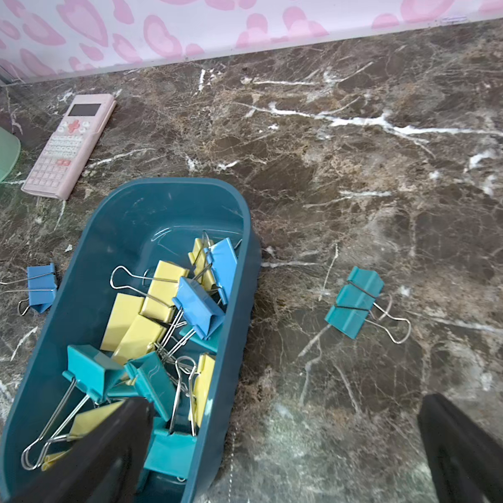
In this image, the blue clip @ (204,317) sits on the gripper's left.
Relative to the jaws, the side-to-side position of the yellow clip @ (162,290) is 11.4 centimetres to the left.
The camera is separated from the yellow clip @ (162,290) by 26.8 centimetres.
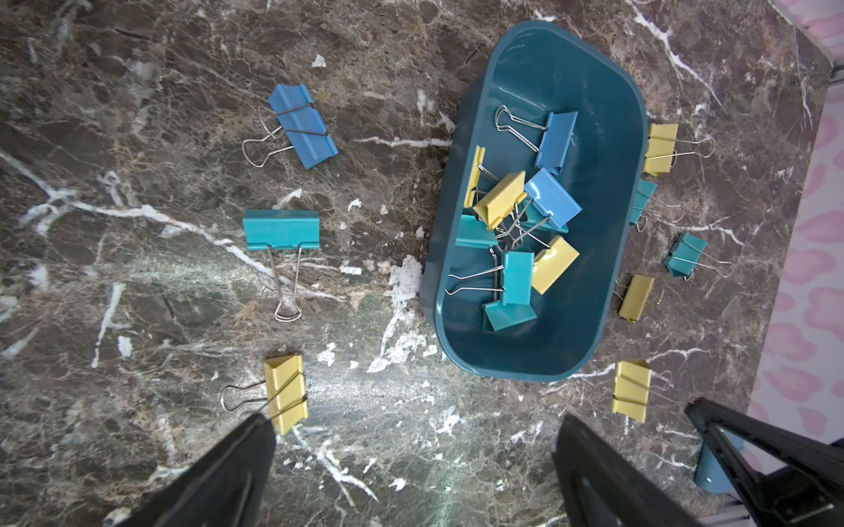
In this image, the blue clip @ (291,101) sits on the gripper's left.
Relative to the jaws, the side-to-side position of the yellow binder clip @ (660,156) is 27.9 centimetres to the right.
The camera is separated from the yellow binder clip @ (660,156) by 33.0 centimetres.
